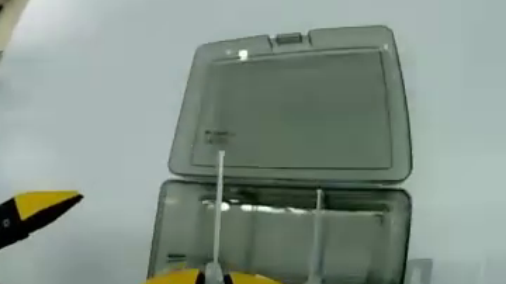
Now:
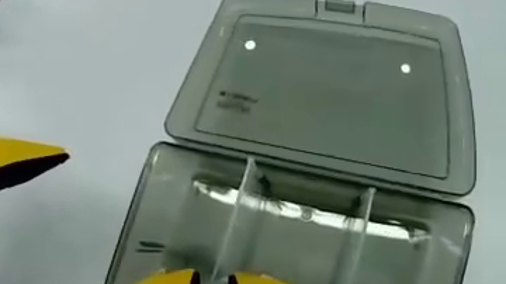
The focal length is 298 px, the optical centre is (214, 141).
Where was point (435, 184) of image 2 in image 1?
[380, 175]
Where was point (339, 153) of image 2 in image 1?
[301, 164]
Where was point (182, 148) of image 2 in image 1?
[185, 182]
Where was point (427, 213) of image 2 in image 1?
[379, 197]
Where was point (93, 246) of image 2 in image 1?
[131, 267]
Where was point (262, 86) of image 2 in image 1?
[237, 121]
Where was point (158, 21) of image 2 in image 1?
[147, 72]
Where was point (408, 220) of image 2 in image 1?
[370, 204]
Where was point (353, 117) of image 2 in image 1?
[310, 132]
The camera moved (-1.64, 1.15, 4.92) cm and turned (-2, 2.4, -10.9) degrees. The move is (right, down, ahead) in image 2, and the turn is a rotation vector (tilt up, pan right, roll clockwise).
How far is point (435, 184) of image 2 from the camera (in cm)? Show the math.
Match in image 1: (380, 175)
Lens distortion: too large to triangulate
Depth ~ 10.9 cm
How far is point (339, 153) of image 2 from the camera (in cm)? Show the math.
Match in image 1: (301, 164)
Lens distortion: too large to triangulate
Depth ~ 13.6 cm
